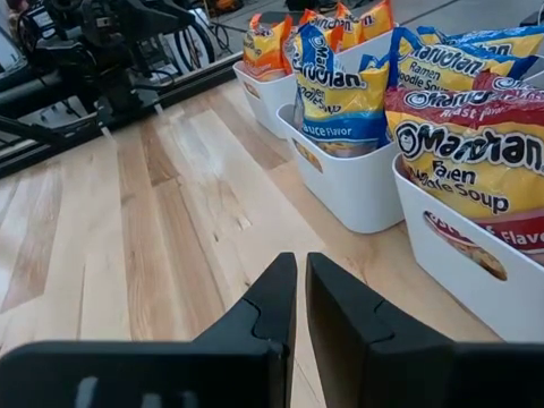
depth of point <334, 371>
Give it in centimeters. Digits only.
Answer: 7.3
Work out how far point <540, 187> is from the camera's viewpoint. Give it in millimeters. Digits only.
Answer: 158
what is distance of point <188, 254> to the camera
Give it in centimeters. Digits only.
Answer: 34.8
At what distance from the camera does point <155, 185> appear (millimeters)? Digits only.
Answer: 470
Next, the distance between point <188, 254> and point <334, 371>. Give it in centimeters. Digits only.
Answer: 29.1
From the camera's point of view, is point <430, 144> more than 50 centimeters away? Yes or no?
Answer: No
